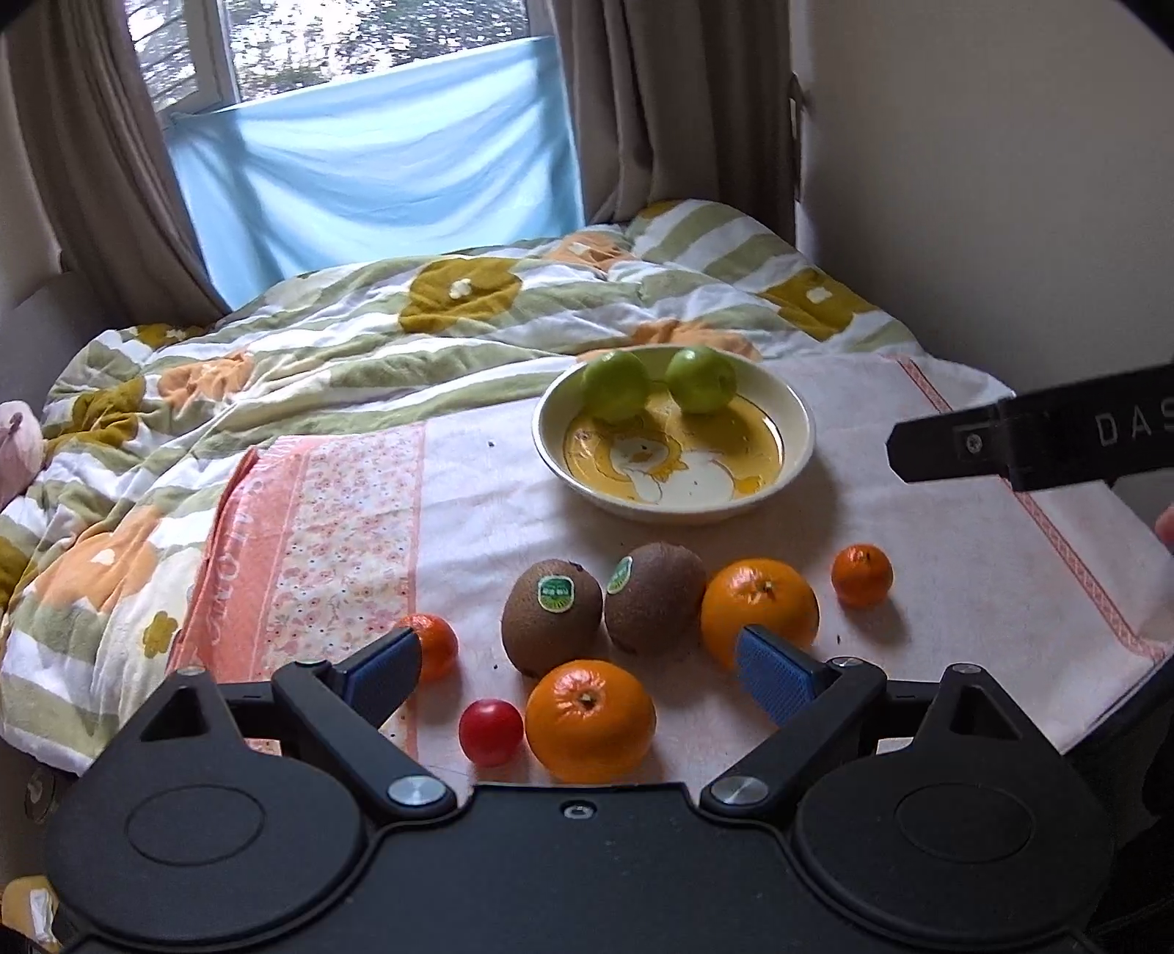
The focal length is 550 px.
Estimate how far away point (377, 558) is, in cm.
35.3
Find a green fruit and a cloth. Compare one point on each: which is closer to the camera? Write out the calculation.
Green fruit: at (703, 379), depth ≈ 39.1 cm
Cloth: at (992, 601), depth ≈ 27.5 cm
Compare the depths: 27.5 < 39.1
Closer to the camera: cloth
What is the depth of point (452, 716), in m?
0.270
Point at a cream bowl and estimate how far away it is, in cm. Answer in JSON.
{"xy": [768, 392], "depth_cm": 40.9}
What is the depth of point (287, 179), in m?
1.208
